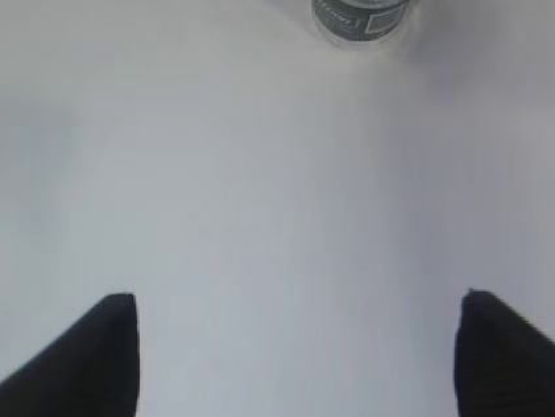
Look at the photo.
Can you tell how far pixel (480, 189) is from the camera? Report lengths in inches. Approximately 16.3 inches.
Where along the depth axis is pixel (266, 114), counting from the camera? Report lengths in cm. Looks like 42.2 centimeters.
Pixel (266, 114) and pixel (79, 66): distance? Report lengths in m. My estimate is 0.128 meters.
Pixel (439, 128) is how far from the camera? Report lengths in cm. I'd estimate 41.8 centimeters.
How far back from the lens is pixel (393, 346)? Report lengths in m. That's 0.408 meters.
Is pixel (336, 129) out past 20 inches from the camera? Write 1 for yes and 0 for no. 0
